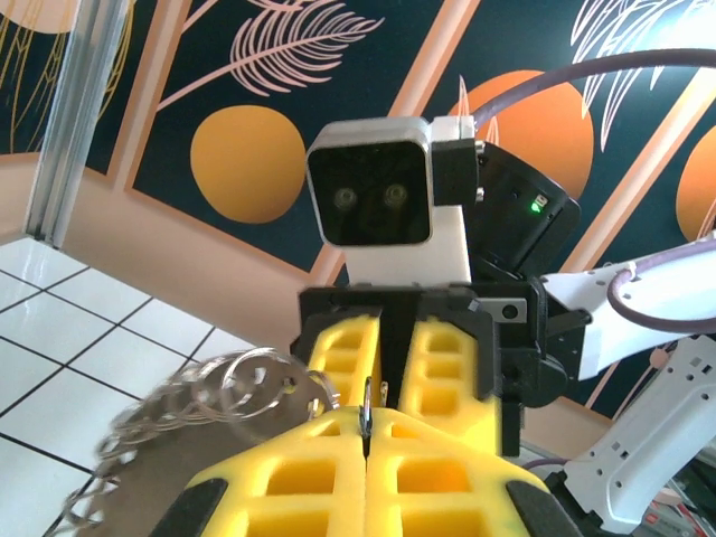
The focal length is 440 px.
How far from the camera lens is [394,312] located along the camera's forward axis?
0.173m

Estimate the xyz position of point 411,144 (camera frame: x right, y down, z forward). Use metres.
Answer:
(0.018, -0.042, 0.147)

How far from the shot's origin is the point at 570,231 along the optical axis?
25.1 cm

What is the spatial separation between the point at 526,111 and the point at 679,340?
37.0cm

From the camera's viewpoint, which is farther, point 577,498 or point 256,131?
point 256,131

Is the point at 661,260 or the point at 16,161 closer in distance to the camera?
the point at 661,260

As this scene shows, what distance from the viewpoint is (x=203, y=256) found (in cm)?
71.7

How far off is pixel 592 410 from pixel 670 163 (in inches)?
16.77

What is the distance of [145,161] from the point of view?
0.675 meters

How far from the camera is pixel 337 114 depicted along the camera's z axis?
639mm

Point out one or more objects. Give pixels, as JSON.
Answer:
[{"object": "keyring", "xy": [368, 417]}]

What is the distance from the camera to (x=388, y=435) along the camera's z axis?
0.257 feet

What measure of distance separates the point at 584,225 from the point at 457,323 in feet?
2.026

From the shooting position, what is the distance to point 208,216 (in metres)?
0.698

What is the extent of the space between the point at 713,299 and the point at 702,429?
0.154 m

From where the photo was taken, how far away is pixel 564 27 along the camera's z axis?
58.5cm

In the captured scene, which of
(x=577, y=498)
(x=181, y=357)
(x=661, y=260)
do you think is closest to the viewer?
(x=661, y=260)

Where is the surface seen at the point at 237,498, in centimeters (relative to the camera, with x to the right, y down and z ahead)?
(-1.6, 3.1, 6.0)
